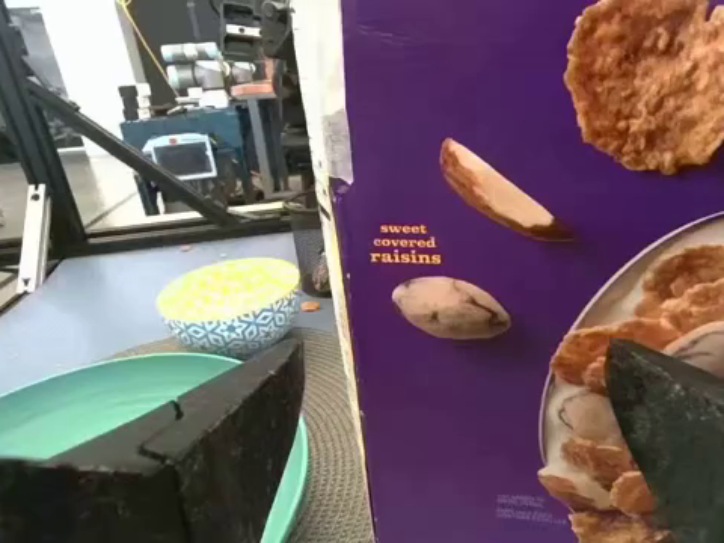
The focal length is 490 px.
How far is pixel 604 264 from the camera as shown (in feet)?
0.351

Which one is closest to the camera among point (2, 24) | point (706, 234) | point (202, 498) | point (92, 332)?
point (202, 498)

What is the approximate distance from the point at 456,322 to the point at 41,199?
2.332 ft

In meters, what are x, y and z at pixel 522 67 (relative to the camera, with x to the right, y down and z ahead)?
(0.033, -0.042, 0.098)

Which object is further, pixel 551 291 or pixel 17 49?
pixel 17 49

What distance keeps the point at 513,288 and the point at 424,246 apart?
2.4cm

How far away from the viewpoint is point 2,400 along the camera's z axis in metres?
0.326

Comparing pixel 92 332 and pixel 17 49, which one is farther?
pixel 17 49

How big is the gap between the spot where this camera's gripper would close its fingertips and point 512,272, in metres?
0.025

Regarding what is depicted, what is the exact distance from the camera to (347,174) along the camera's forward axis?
0.379ft

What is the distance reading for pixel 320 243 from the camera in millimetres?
517

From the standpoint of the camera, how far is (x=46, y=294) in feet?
1.983

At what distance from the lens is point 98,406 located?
34.7cm

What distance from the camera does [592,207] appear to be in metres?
0.103

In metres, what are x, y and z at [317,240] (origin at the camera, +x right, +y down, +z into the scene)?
(-0.045, -0.032, 0.518)

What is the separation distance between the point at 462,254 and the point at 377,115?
0.038 meters

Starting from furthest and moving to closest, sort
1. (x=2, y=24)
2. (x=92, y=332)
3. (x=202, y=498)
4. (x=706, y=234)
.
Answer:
(x=2, y=24)
(x=92, y=332)
(x=706, y=234)
(x=202, y=498)

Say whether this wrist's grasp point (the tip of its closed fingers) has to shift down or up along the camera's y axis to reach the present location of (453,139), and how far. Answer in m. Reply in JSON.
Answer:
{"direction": "up", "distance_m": 0.049}

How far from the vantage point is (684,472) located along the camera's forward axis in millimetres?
74

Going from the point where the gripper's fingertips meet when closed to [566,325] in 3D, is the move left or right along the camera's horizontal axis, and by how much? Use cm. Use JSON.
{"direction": "right", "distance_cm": 2.9}

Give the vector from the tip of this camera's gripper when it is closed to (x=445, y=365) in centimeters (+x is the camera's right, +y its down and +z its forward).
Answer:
(0.2, 0.6, 2.0)

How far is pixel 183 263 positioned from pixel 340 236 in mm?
583

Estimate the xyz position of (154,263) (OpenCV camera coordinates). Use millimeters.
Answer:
(-273, -11, 669)

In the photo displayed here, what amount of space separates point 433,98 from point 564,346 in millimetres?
67

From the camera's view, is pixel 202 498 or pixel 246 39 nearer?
pixel 202 498

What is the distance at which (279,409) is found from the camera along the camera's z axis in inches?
3.60

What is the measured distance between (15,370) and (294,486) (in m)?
0.327
